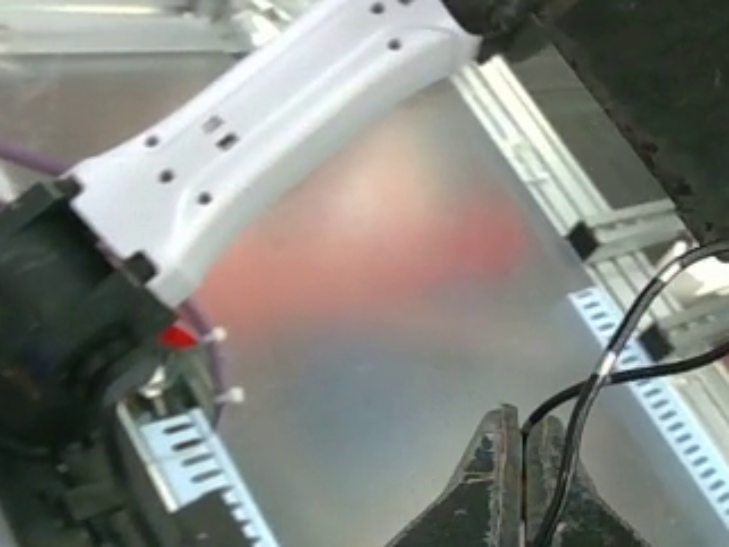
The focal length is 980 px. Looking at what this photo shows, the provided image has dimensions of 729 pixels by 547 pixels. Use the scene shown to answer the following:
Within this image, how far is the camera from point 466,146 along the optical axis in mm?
855

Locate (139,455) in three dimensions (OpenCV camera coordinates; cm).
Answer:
(-11.7, 9.8, 55.0)

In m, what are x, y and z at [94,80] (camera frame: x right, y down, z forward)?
(-0.180, -0.131, 0.717)

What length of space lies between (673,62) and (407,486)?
19.32 inches

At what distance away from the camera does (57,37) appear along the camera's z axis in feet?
2.377

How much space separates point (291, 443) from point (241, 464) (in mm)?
35

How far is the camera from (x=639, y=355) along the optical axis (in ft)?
2.542

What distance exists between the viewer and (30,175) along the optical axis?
64.6cm

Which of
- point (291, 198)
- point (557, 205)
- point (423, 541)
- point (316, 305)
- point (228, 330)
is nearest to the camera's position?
point (423, 541)

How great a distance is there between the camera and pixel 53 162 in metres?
0.637

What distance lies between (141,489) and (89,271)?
0.483 feet

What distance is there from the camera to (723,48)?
14.7cm

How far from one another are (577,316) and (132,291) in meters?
0.445

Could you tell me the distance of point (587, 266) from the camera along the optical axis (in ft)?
2.697

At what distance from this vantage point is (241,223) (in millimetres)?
456

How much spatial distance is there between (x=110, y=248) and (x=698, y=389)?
530 millimetres

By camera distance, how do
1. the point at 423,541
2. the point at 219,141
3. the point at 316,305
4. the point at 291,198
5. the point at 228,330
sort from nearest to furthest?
the point at 423,541 → the point at 219,141 → the point at 228,330 → the point at 316,305 → the point at 291,198

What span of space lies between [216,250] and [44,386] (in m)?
0.092

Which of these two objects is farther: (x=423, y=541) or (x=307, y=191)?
(x=307, y=191)

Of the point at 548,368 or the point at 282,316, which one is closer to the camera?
the point at 282,316

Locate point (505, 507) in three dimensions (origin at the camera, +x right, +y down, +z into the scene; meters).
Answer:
(0.014, 0.024, 0.099)

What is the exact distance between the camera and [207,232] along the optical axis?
17.29 inches
